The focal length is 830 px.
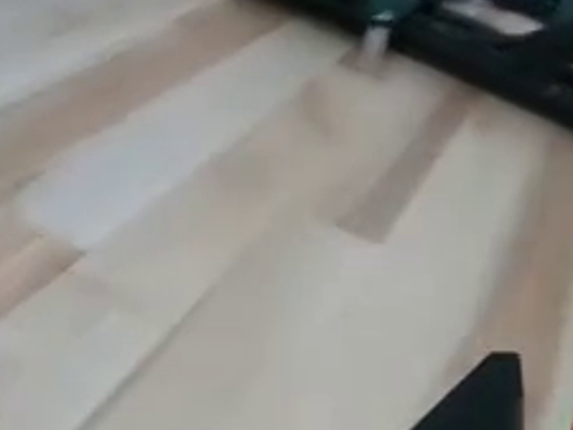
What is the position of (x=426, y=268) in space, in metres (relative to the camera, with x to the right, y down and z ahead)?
(0.061, 0.023, 0.358)

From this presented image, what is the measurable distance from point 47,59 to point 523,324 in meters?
0.255

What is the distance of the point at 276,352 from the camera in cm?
29.8

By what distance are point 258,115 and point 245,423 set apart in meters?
0.202

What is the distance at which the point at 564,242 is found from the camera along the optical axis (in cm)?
40.3

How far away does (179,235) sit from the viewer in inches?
13.40

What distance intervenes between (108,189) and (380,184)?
0.124 meters

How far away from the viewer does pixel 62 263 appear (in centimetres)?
31.4

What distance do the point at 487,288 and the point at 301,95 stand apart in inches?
6.54

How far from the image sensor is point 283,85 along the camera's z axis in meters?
0.469

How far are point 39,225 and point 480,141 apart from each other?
0.249 metres

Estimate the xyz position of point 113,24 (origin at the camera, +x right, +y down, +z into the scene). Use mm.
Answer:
(-87, -100, 477)

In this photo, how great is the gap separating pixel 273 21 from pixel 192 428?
0.332 metres

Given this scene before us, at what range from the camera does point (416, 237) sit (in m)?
0.375

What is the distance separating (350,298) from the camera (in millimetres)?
331

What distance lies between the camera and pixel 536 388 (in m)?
0.309

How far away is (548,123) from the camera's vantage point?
519 mm

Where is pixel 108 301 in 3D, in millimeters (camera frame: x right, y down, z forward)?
(-58, 30, 303)
